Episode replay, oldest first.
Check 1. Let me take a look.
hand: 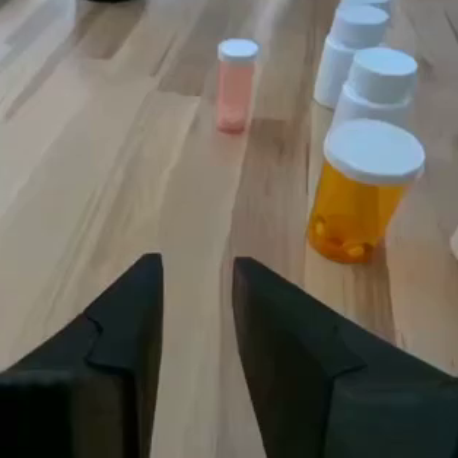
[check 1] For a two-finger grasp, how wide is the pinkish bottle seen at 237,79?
23 mm
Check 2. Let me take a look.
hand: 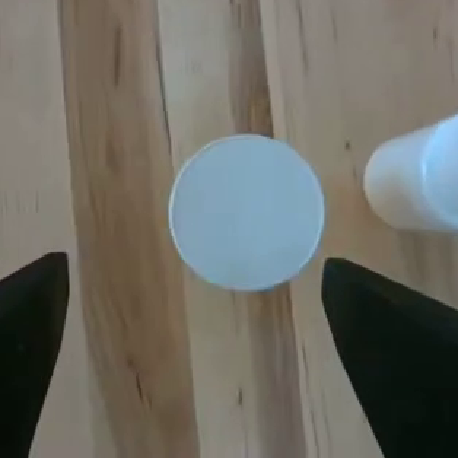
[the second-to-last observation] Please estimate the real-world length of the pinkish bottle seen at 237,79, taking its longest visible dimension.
65 mm
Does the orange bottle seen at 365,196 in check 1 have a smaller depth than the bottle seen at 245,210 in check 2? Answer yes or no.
no
